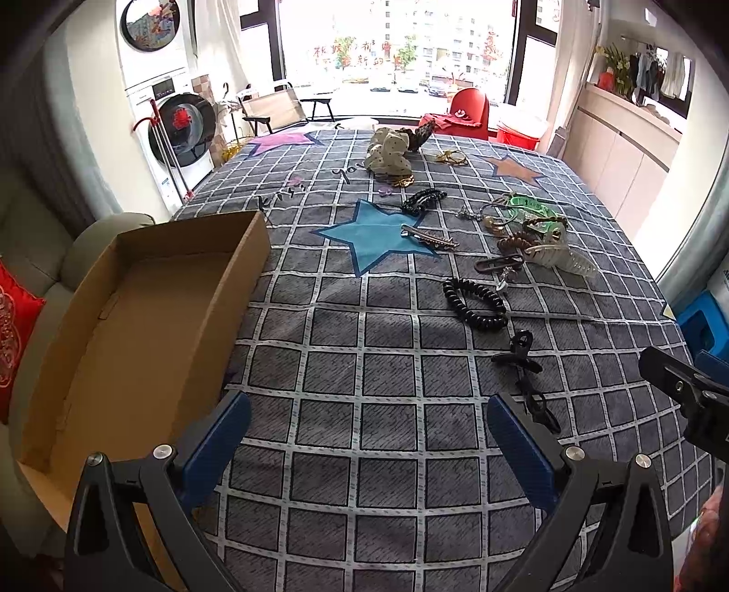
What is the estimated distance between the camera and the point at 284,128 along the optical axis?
141.0 cm

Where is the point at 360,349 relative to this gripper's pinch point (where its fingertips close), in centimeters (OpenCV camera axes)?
(-0.5, -0.6, 8.2)

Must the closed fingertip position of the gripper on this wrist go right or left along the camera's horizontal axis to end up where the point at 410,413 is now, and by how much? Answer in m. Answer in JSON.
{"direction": "right", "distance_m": 0.029}

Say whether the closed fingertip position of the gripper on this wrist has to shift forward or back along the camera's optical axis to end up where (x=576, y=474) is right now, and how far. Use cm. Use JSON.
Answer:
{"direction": "back", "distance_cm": 8.0}

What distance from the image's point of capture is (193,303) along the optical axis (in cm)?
24.0

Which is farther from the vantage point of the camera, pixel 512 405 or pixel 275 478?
pixel 275 478

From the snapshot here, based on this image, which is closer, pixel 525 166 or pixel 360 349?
pixel 360 349

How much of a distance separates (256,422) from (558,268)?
13.30 inches

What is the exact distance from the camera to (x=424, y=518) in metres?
0.14

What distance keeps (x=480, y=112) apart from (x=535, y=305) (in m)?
1.73

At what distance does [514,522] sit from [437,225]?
0.978 ft

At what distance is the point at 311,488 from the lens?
151 millimetres

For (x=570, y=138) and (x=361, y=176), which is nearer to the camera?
(x=361, y=176)

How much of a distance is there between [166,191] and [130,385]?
1.45m

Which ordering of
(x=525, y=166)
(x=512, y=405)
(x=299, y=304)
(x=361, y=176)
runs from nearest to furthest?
1. (x=512, y=405)
2. (x=299, y=304)
3. (x=361, y=176)
4. (x=525, y=166)

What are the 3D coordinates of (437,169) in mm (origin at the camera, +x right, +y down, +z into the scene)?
(112, -227, 401)

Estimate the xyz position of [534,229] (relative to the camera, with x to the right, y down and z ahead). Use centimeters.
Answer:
(21.2, -10.4, 30.1)

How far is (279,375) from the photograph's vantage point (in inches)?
7.84

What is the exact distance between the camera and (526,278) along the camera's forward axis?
10.09 inches

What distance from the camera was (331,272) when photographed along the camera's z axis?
0.859ft

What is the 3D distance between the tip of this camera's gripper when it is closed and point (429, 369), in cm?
8.5

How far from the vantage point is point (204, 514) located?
13.1 cm

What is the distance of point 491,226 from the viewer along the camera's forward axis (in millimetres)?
302

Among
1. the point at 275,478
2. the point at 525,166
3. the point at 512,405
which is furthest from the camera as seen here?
the point at 525,166

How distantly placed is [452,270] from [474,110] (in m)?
1.76

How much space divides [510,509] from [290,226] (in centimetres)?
34.4

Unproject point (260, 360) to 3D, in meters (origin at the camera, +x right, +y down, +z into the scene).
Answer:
(-0.084, 0.038, 0.206)
